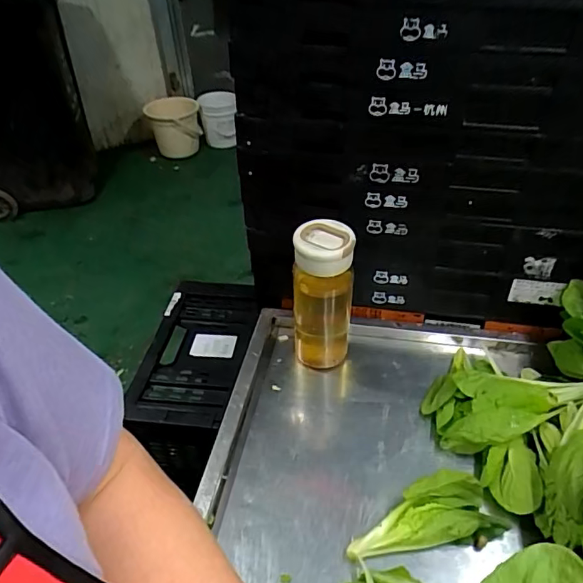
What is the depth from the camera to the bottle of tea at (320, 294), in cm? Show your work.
Edge pixels: (324, 219), (324, 370)
Real size across the view ≈ 19.5 cm
Apparent size = 370 - 219 = 151 px
Focal length ≈ 490 px
Depth = focal length × real size / apparent size = 490 × 19.5 / 151 = 63.3 cm
